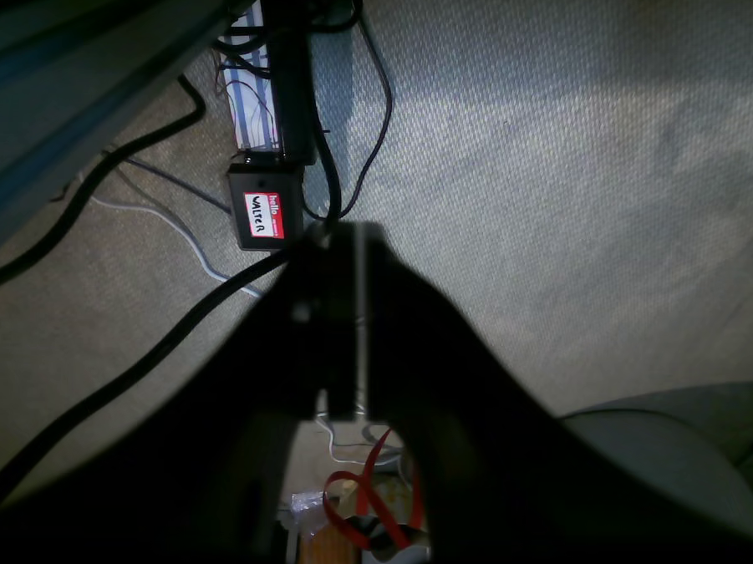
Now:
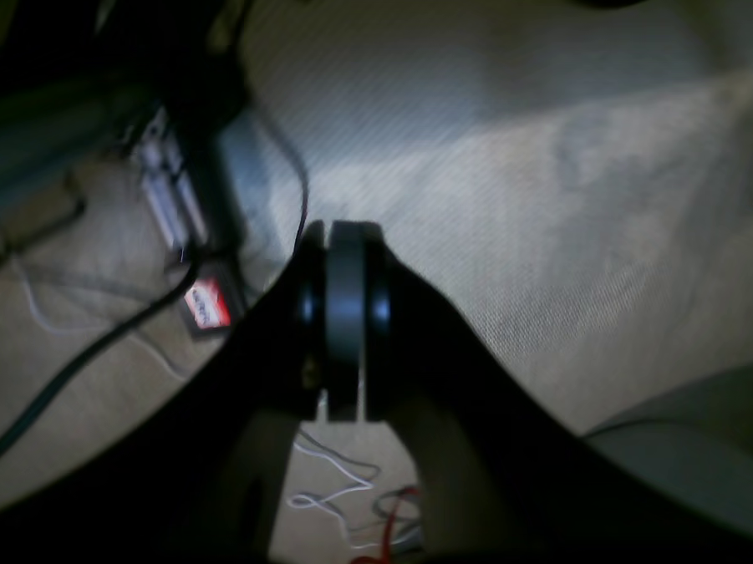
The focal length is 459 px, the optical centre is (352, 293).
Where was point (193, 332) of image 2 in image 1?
[243, 237]
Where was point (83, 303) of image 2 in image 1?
[132, 182]
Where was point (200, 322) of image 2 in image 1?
[254, 230]
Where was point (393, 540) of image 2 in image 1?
[376, 462]
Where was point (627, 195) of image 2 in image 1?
[714, 194]
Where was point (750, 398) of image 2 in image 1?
[747, 411]
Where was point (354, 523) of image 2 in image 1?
[341, 440]
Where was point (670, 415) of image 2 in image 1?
[667, 410]
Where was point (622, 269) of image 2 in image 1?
[679, 266]
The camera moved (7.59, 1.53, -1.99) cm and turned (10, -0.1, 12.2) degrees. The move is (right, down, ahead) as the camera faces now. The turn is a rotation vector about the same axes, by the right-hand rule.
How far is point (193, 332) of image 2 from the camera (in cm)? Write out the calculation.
Match in image 1: (243, 237)
Lens distortion: small
With the camera's turn undone = (243, 237) rotated by (-10, 0.1, -12.2) degrees = (243, 341)
Shift in x = 243 - 193 = 50 px
Pixels from centre = 243 - 352 = -109 px
Depth = (focal length * move right - pixels from centre * move ahead) / shift = (459 * 7.59 - (-109) * (-1.99)) / 50 = (3483.81 - 216.91) / 50 = 3266.9 / 50 = 65.3 cm
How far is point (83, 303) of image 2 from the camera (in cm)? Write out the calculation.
Match in image 1: (132, 182)
Lens distortion: small
With the camera's turn undone = (132, 182) rotated by (-10, 0.1, -12.2) degrees = (127, 311)
Shift in x = 127 - 83 = 44 px
Pixels from centre = 127 - 352 = -225 px
Depth = (focal length * move right - pixels from centre * move ahead) / shift = (459 * 7.59 - (-225) * (-1.99)) / 44 = (3483.81 - 447.75) / 44 = 3036.06 / 44 = 69.0 cm
